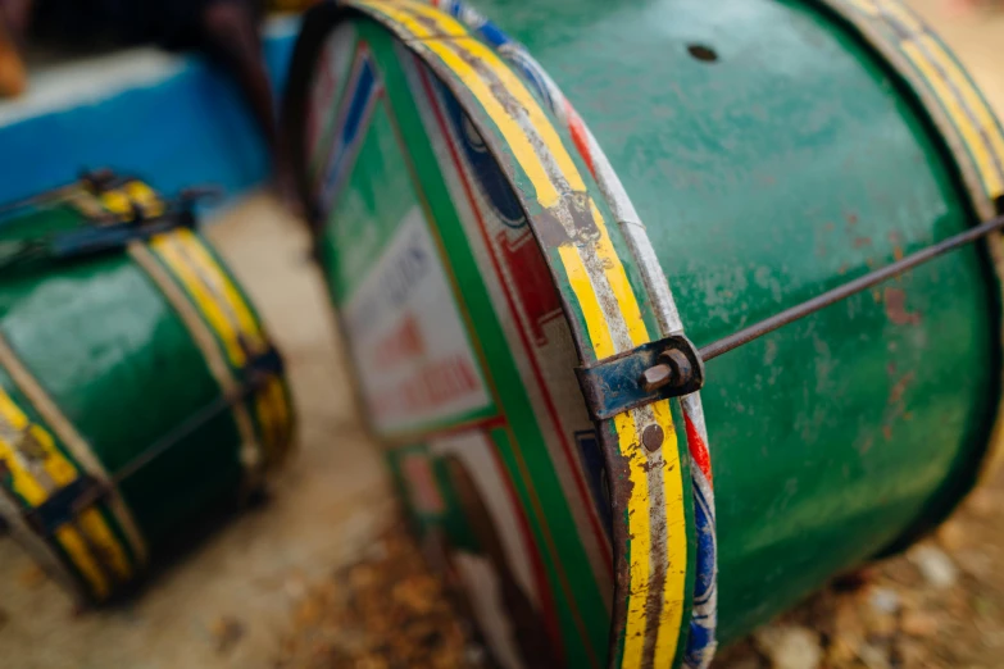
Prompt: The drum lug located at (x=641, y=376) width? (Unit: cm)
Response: approximately 2.5 cm

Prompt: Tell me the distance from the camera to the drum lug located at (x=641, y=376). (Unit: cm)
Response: approximately 32.3 cm

